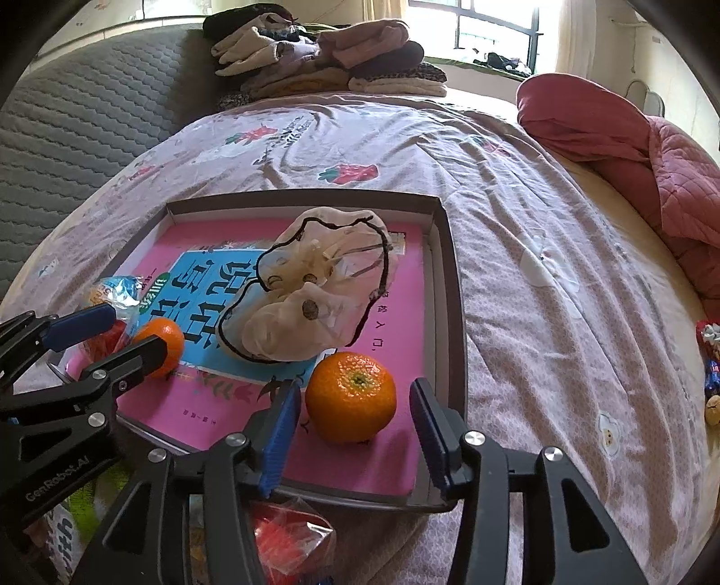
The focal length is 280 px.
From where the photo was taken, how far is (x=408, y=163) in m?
0.32

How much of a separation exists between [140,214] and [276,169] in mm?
216

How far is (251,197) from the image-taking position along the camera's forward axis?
0.24m

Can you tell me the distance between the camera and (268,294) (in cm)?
15.0

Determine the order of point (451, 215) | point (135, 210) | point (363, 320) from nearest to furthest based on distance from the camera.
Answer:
point (363, 320) → point (451, 215) → point (135, 210)

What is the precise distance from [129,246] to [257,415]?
258 mm

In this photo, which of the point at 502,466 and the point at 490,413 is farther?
the point at 490,413

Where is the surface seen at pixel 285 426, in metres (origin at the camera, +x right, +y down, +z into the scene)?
(-0.026, 0.040, 0.091)

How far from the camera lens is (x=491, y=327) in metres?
0.17

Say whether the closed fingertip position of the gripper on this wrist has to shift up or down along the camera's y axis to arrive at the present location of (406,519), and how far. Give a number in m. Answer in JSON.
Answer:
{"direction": "down", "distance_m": 0.059}

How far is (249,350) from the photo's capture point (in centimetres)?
13.1

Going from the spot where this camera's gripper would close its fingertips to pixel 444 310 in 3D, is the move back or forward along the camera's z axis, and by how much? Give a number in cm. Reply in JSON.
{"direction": "forward", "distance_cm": 3.1}

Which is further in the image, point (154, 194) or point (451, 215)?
point (154, 194)

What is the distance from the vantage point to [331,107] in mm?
525

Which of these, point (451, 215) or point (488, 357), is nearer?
point (488, 357)

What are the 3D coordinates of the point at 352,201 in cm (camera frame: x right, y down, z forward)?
(-0.4, -10.1, 23.2)

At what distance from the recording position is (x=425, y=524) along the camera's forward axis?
0.10m

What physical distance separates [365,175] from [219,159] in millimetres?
267

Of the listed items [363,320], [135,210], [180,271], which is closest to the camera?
[363,320]

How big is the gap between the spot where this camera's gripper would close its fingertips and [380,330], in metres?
0.05

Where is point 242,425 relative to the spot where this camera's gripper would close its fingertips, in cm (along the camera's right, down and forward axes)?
(-6.2, 2.2, 0.0)

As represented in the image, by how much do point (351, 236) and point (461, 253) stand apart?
0.397ft

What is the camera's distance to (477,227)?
0.24 m

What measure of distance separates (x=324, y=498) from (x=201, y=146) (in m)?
0.64

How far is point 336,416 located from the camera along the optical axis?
0.355 ft

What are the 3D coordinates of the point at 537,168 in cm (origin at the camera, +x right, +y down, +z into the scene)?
(29.6, -24.0, 33.5)

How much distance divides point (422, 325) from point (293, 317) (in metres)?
0.08
